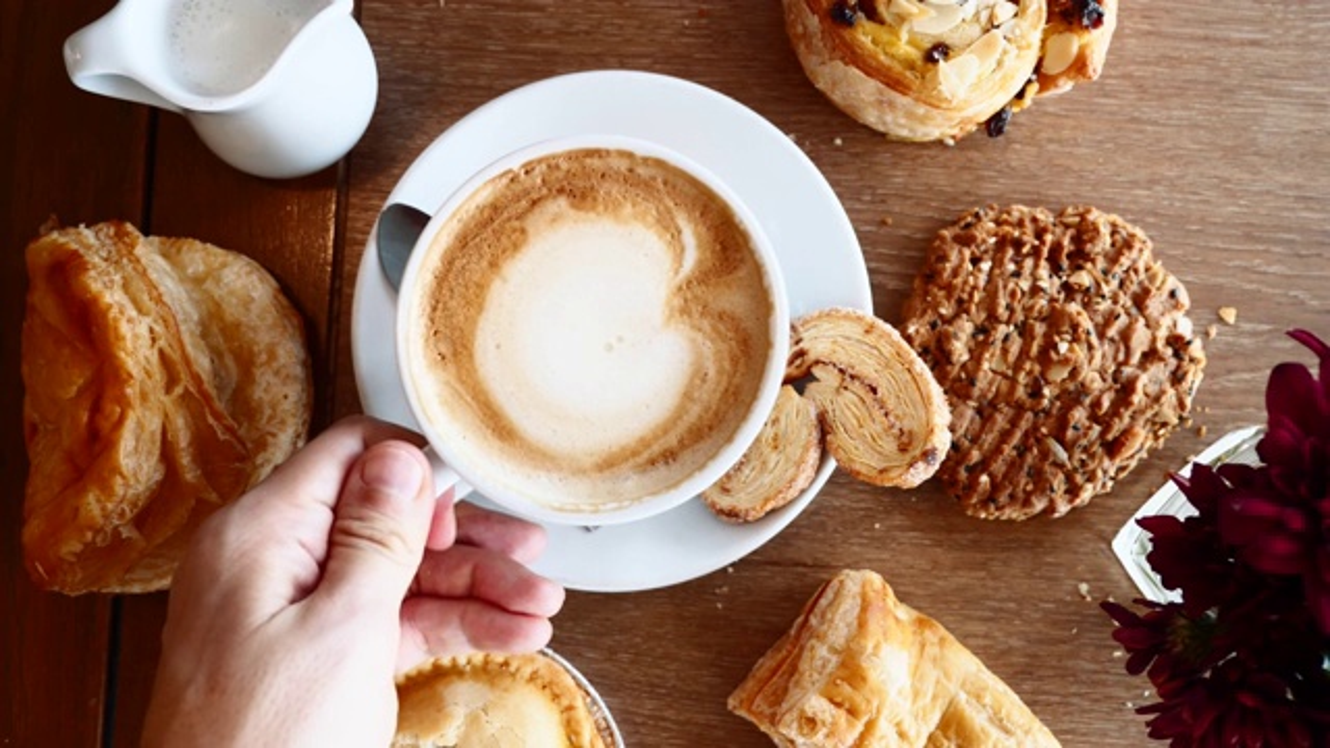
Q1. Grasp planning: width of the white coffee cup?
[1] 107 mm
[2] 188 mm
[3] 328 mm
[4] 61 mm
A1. [1] 107 mm

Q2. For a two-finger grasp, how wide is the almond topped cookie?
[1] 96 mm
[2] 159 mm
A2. [1] 96 mm

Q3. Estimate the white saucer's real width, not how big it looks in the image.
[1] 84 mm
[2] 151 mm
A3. [2] 151 mm

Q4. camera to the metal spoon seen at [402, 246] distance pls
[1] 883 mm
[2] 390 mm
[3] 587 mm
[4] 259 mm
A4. [3] 587 mm

